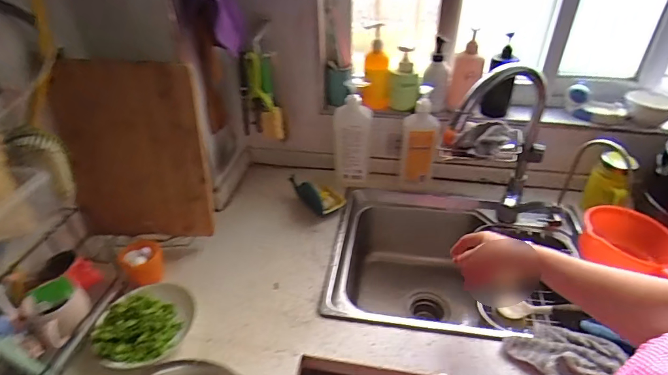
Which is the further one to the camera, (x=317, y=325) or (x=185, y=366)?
(x=317, y=325)

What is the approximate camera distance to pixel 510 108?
104.2cm

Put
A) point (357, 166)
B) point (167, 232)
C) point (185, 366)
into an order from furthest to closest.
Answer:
1. point (357, 166)
2. point (167, 232)
3. point (185, 366)

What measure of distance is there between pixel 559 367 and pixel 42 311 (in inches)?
32.49

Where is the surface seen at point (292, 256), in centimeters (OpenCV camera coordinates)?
(-9.2, 15.3, 89.4)

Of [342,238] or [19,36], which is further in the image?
[342,238]

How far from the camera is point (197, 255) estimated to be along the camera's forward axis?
2.883 ft

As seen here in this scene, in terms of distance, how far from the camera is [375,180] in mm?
1132

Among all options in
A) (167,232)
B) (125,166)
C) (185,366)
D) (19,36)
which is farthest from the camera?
(167,232)

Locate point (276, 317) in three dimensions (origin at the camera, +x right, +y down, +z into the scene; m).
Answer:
(-0.109, 0.247, 0.769)

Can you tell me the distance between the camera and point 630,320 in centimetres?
48.4

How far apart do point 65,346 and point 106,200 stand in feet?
0.95

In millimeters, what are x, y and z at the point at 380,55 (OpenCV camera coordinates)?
(120, -344, 1048)

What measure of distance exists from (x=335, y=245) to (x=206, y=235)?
0.29 m

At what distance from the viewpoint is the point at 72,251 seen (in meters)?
0.76

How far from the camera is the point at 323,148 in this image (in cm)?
116.4

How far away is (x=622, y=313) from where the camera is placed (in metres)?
0.49

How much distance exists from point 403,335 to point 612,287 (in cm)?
35.4

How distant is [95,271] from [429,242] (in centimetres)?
80.1

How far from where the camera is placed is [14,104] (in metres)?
0.63

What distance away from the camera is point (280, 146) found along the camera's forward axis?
1147 millimetres

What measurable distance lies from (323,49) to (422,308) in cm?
71.8

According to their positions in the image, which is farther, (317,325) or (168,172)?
(168,172)
